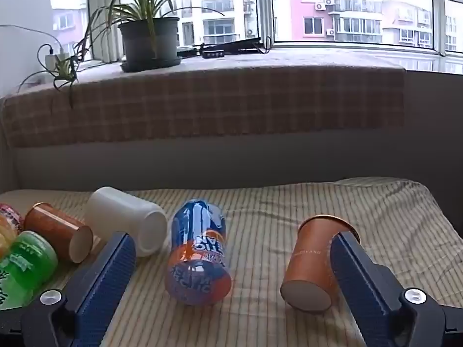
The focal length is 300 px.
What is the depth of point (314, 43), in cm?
122.4
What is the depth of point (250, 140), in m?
0.579
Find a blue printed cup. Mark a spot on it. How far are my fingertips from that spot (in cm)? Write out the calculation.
Where the fingertips would meet: at (236, 237), depth ≈ 12.9 cm
Blue printed cup: at (199, 260), depth ≈ 25.9 cm
Forward = object depth - fingertip depth = 25.9 - 12.9 = 13.0 cm
Right of the fingertips ≈ -3.2 cm
Down from the fingertips ≈ 5.8 cm
Straight-line distance = √(forward² + right² + down²) = √(13.0² + (-3.2)² + 5.8²) = 14.6 cm
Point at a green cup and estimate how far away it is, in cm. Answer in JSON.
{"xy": [18, 270], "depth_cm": 25.1}
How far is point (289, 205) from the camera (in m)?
0.440
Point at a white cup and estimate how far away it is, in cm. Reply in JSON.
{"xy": [129, 221], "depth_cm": 32.6}
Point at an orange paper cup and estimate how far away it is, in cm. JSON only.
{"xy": [310, 262], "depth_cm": 25.5}
